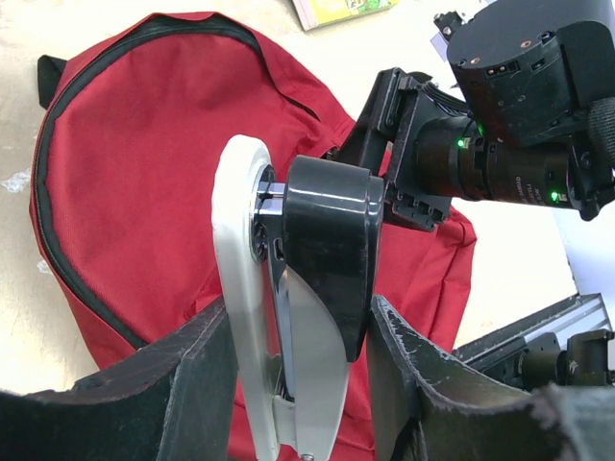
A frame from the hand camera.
- If I'm looking through this camera, how far away is pixel x=233, y=109?
- 413 mm.
- If I'm looking through this camera, how far away is pixel x=352, y=65?
- 557 mm.
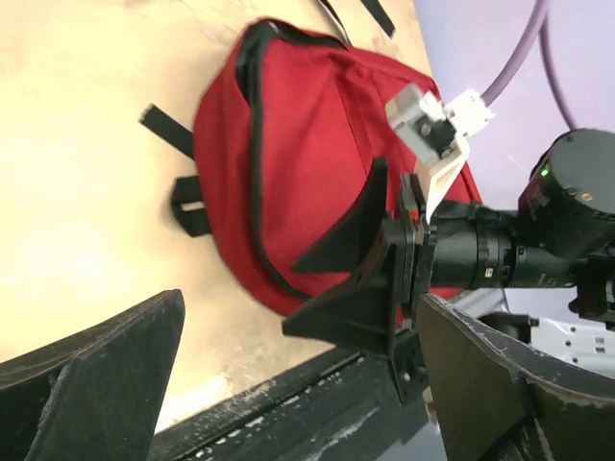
- If I'm looking through this camera, how far away is pixel x=138, y=222?
- 346 mm.
- If I'm looking through this camera, how far away is pixel x=137, y=259?
- 340 mm.
